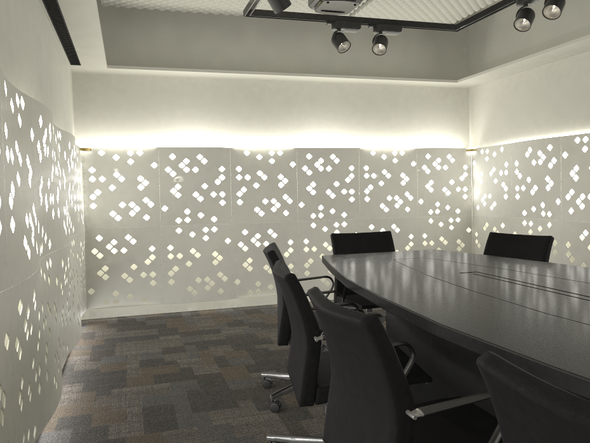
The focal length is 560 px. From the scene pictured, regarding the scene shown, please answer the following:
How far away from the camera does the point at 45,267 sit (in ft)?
8.28

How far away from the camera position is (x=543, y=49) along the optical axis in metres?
4.58

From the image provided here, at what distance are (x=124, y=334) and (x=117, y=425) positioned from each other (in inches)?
66.2

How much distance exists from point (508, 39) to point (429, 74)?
0.78 m

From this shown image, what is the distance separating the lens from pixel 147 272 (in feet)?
15.3

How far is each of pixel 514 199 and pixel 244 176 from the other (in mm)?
2359

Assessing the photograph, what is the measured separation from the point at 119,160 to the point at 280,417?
2799 millimetres

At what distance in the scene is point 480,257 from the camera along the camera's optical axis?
2996 mm

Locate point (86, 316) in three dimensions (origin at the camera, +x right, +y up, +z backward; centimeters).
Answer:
(-173, -79, -468)

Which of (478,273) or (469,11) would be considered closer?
(478,273)

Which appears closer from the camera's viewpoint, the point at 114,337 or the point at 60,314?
the point at 60,314

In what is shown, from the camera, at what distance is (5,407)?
158cm

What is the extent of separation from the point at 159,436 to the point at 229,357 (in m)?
1.14

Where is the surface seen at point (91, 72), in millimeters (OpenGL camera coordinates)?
(-1658, 1209, -4572)

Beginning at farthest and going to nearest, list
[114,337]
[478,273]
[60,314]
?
[114,337], [60,314], [478,273]

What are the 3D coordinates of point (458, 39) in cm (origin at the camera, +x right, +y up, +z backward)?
(162, 180, -555)

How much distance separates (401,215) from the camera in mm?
5288

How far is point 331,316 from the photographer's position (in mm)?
1336

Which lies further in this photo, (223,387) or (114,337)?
(114,337)

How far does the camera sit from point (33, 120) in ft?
7.20

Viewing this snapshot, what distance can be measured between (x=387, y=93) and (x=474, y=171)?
44.9 inches

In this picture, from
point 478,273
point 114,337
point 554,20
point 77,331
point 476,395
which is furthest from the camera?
point 554,20

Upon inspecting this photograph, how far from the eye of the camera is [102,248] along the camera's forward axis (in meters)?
4.55
